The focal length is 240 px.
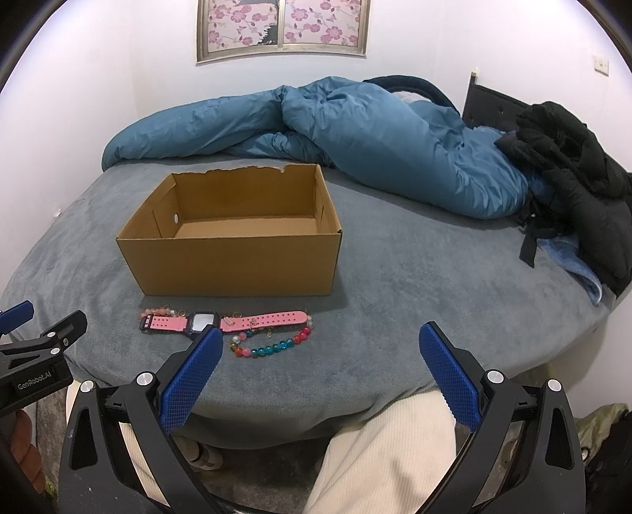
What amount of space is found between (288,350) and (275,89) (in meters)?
0.81

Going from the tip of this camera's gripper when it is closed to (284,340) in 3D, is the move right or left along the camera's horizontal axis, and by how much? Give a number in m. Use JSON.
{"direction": "left", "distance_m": 0.048}

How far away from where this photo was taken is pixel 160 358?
238 mm

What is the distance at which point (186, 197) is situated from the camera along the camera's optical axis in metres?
0.43

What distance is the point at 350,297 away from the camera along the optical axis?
0.35m

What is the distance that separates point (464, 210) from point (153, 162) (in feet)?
3.49

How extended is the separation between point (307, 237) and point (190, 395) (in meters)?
0.21

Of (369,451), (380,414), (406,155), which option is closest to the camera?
(369,451)

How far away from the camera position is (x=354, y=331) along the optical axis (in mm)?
303

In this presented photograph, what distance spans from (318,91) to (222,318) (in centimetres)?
86.1

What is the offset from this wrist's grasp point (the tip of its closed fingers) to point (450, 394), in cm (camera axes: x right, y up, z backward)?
(4.9, -1.6, 5.5)

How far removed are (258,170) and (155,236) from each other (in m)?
0.22

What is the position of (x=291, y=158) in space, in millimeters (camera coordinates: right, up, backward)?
(-105, 333, -750)

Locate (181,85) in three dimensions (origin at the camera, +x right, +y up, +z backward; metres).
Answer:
(-1.195, 1.474, -1.390)

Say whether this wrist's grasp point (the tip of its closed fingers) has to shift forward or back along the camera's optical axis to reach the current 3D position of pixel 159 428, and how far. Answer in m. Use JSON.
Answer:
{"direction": "back", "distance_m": 0.086}

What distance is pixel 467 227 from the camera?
52.7 centimetres

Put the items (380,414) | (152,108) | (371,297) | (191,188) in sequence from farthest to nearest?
(152,108) → (191,188) → (371,297) → (380,414)

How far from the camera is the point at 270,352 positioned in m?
0.27

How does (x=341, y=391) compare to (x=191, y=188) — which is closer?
(x=341, y=391)

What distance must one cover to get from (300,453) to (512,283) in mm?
722

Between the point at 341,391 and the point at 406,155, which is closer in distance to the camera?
the point at 341,391

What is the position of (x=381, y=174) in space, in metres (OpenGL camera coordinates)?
(0.143, 0.208, -0.558)

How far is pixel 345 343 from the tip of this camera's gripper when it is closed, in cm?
17.4

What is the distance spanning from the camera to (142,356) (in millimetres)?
233

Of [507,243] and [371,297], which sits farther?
[507,243]

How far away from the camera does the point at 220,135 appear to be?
2.243 ft

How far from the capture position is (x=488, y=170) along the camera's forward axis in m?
0.56
